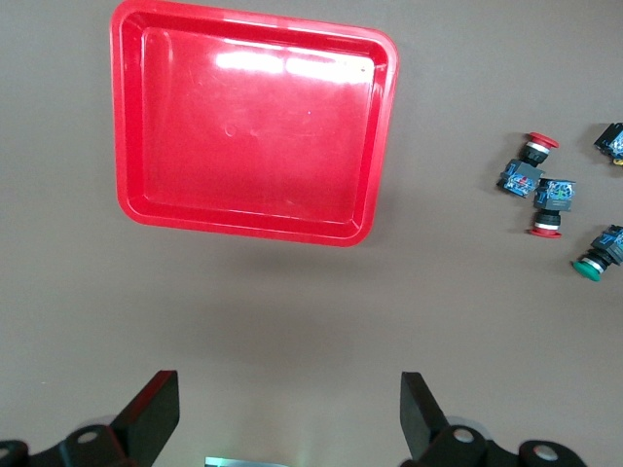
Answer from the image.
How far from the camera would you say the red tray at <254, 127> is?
0.484 m
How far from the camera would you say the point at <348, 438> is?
0.639 m
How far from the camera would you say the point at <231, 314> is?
0.566 m
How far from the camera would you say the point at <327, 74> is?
0.465 m
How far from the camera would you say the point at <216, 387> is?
0.606 m
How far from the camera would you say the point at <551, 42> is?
0.457 m
